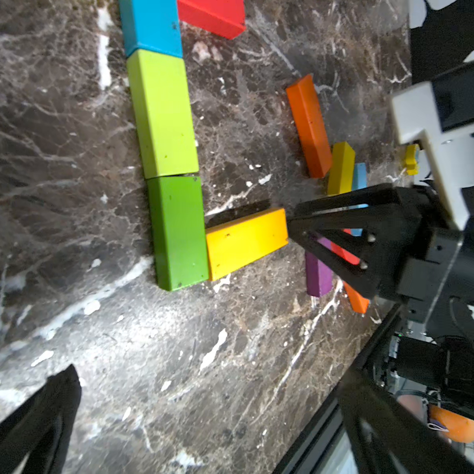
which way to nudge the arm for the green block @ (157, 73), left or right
Left
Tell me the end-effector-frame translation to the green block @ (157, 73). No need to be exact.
25mm to the left, then 94mm up, then 99mm forward
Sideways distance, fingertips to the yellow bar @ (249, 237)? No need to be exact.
32mm to the right
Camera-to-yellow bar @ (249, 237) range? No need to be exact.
Approx. 192mm
